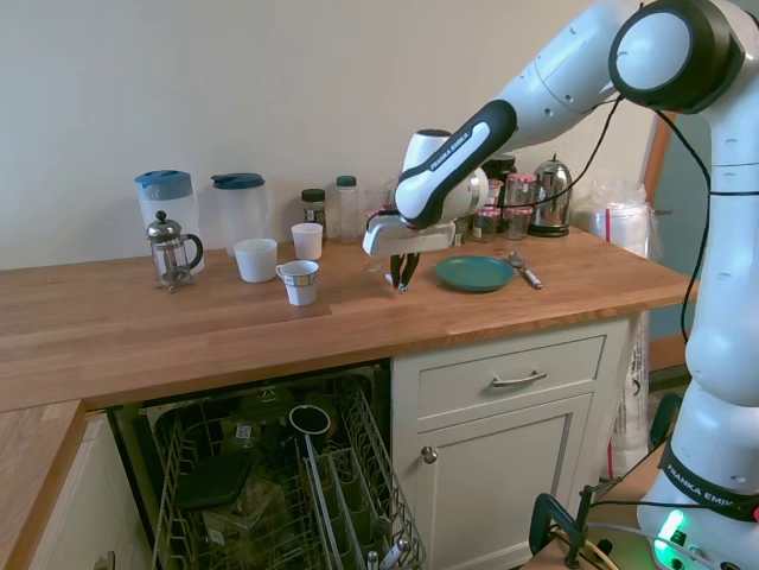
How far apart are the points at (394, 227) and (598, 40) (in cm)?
47.0
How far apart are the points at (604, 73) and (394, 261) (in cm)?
53.9
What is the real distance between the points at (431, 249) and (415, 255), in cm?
3.5
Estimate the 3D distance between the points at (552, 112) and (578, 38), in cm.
9.0
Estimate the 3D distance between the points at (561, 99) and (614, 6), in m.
0.111
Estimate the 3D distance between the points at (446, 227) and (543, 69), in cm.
40.7
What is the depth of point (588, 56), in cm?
56.9
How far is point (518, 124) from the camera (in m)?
0.647
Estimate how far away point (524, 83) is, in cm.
63.9
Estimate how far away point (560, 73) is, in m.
0.595
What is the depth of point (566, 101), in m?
0.610
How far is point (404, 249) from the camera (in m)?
0.976
